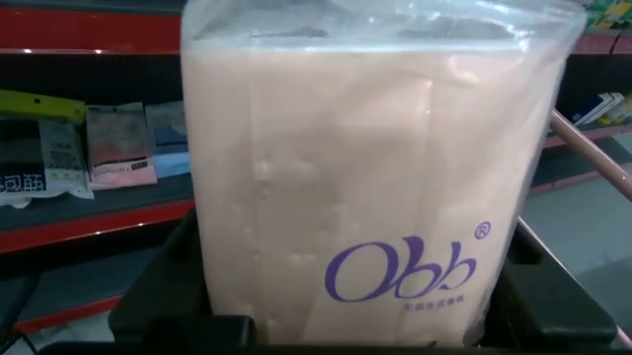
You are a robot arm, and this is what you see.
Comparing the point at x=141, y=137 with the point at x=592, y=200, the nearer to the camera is the point at x=141, y=137.
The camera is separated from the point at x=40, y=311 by 868 mm.
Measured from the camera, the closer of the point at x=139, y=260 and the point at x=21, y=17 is the point at x=21, y=17.
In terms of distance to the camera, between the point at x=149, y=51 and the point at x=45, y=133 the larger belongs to the point at x=45, y=133.
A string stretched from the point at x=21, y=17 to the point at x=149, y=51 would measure 110 mm.
